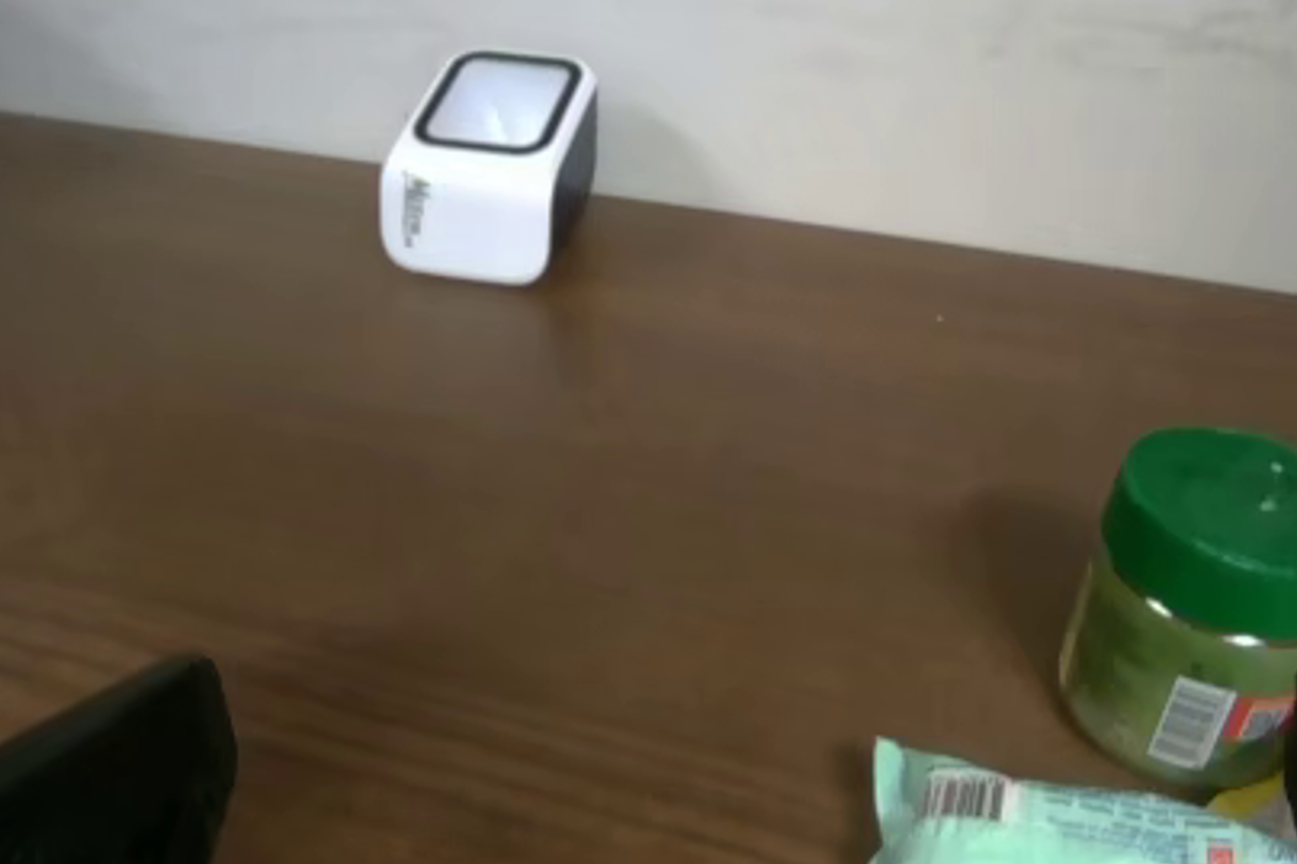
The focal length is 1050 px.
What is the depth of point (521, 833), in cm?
27.1
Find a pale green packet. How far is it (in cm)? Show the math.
Location: (1000, 846)
Edges: (881, 827), (1244, 827)
Apparent size = 1244 - 881 = 363 px
Actual size ≈ 8.3 cm
Distance = focal length * actual size / apparent size = 1050 * 8.3 / 363 = 24.0 cm
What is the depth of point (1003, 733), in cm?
30.9
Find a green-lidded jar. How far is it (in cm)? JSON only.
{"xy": [1237, 560], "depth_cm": 25.4}
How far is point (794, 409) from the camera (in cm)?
45.5
